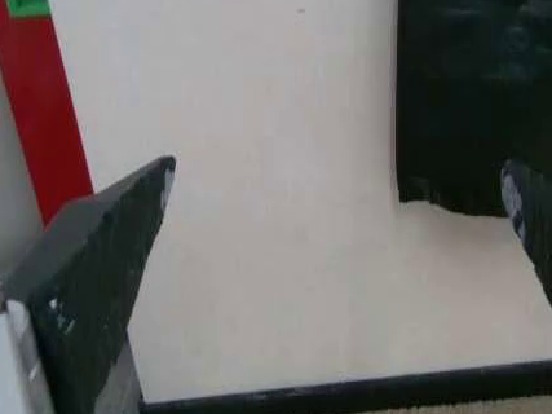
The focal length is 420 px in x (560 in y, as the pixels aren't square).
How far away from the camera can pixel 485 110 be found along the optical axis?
1.457ft

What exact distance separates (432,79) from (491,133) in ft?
0.276

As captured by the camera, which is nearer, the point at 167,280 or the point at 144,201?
the point at 144,201

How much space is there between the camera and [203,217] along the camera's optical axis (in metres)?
0.564

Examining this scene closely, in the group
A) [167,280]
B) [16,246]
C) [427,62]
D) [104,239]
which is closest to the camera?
[104,239]

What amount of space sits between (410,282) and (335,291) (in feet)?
0.360

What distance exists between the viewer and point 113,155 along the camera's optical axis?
1.741ft

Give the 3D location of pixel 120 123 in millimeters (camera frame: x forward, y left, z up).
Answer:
(514, 187, 76)

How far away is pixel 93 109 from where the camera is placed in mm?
508

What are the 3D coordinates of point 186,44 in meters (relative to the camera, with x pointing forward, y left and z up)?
(0.476, 0.101, 0.139)

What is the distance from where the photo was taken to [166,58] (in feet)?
1.583

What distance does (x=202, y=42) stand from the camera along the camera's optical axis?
474 millimetres

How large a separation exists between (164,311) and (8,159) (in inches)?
14.58

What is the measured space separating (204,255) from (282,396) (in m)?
0.227

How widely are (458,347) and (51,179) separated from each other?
0.678 meters

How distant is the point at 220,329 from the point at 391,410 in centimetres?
29.9

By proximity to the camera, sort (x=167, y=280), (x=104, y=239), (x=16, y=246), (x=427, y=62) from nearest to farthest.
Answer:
(x=104, y=239) → (x=427, y=62) → (x=167, y=280) → (x=16, y=246)

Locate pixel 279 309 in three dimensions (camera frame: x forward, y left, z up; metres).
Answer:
(0.623, -0.007, -0.112)

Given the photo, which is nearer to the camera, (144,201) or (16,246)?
(144,201)

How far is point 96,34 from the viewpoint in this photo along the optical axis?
0.473 metres

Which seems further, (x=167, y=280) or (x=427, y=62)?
(x=167, y=280)

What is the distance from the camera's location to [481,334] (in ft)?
2.108

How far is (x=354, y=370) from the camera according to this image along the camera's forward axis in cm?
67.0
